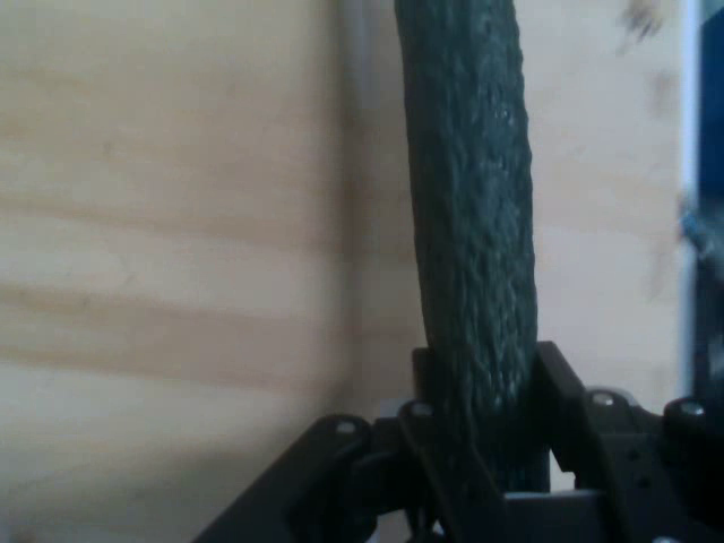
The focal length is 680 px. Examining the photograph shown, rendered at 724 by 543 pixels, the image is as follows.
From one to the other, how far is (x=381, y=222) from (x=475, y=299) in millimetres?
81

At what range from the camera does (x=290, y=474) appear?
11.8 cm

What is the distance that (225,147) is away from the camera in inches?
8.85

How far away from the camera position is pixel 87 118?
21.9 centimetres

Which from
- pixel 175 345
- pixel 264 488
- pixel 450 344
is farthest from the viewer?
pixel 175 345

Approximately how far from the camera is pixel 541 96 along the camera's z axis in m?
0.249

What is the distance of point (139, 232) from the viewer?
0.217m

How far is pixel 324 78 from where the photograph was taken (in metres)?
0.233

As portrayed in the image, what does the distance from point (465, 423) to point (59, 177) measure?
0.147 meters

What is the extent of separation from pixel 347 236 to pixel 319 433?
0.106m

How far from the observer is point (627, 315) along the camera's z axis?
24.4 centimetres

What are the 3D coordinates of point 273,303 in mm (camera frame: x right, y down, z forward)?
(-29, 11, 221)

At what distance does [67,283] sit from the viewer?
0.212 m

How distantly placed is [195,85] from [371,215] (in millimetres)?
72

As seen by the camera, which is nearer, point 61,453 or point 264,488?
point 264,488

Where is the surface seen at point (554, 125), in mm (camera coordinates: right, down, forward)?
(69, -53, 248)

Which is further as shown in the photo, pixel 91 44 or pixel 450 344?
pixel 91 44
